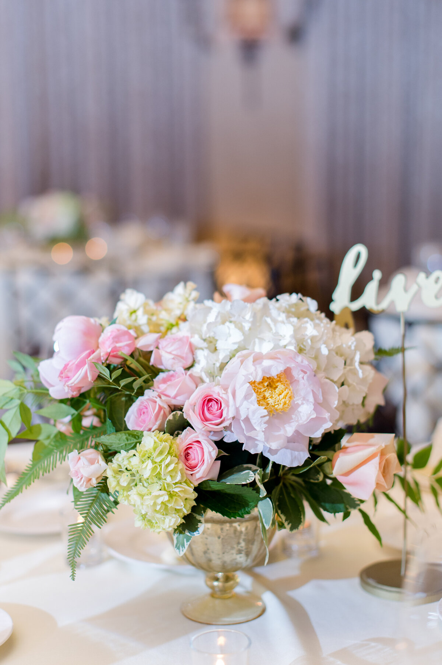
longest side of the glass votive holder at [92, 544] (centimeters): 9.0
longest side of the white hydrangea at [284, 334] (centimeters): 22.7
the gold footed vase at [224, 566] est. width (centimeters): 13.1
